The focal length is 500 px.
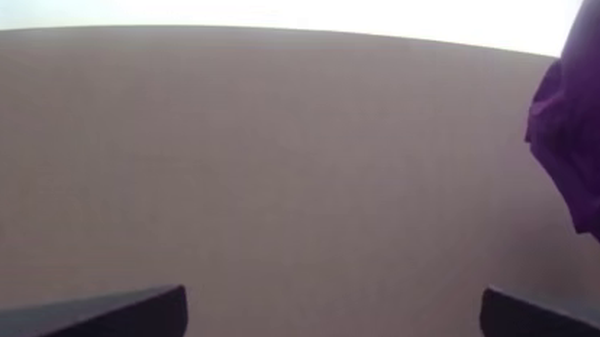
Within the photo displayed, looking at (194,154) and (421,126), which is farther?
(421,126)

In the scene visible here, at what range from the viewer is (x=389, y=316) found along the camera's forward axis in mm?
397

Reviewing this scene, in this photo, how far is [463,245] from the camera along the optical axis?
0.459 meters

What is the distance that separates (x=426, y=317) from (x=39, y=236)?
1.048 feet

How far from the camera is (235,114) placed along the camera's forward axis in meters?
0.438

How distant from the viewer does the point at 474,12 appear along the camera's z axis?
78.3cm

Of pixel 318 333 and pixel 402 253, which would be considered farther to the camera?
pixel 402 253

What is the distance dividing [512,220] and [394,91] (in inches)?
7.41

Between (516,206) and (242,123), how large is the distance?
30.8 centimetres

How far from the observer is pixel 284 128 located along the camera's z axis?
1.471ft

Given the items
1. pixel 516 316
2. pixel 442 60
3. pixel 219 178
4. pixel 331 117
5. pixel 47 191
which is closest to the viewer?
pixel 516 316

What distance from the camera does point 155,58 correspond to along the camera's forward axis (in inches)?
17.17

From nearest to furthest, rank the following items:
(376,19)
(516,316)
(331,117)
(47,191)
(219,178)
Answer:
1. (516,316)
2. (47,191)
3. (219,178)
4. (331,117)
5. (376,19)

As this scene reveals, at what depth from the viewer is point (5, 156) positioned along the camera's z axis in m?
0.343

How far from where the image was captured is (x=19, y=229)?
0.324m

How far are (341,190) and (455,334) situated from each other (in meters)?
0.165

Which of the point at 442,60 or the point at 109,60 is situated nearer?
the point at 109,60

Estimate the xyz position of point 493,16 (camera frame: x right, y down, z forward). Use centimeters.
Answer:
(33.7, -27.0, 80.6)

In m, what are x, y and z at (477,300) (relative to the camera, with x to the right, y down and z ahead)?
(0.165, 0.124, 0.435)

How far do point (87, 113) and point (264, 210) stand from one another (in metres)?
0.168

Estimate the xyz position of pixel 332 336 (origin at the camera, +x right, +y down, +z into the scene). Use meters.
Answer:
(0.024, 0.130, 0.373)

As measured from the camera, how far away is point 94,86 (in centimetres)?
40.1

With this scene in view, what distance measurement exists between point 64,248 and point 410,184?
31.3 cm
